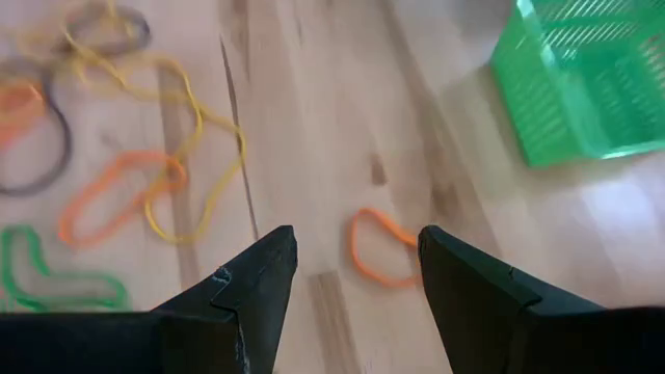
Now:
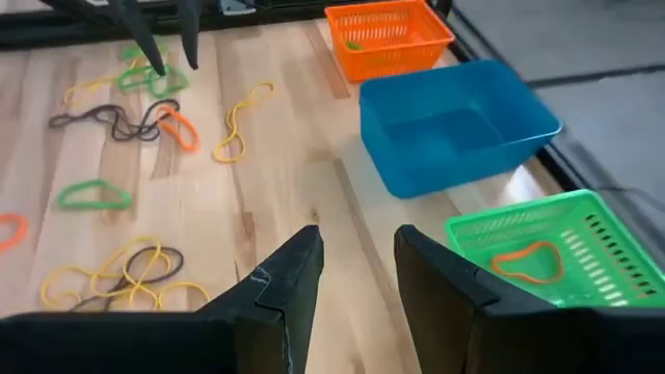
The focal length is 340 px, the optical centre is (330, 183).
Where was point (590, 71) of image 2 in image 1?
out of view
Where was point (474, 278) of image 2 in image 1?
on the gripper
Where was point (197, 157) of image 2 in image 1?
out of view
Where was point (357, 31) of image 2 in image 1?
out of view
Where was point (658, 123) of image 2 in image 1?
out of view
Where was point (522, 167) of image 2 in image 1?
out of view
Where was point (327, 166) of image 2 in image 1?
out of view
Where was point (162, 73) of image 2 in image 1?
moved
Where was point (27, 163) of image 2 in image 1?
out of view
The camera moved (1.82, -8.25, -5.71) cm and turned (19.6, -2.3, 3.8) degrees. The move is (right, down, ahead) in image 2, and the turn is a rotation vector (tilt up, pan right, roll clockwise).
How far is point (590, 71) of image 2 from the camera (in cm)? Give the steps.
Match in image 1: out of view, so can't triangulate
Depth ≈ 195.7 cm
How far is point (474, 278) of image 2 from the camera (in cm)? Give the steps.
Match in image 1: it moves with the camera, so can't triangulate
Depth ≈ 7.0 cm
